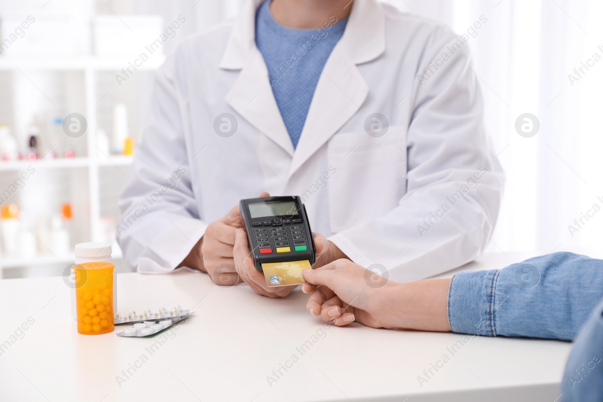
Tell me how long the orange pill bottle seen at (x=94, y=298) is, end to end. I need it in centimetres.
7.7
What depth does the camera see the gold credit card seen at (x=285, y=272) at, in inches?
36.4
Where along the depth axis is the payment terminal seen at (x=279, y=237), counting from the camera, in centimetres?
94.9
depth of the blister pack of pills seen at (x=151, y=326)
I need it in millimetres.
850
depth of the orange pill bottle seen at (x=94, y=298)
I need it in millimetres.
863
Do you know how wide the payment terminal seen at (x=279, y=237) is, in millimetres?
74
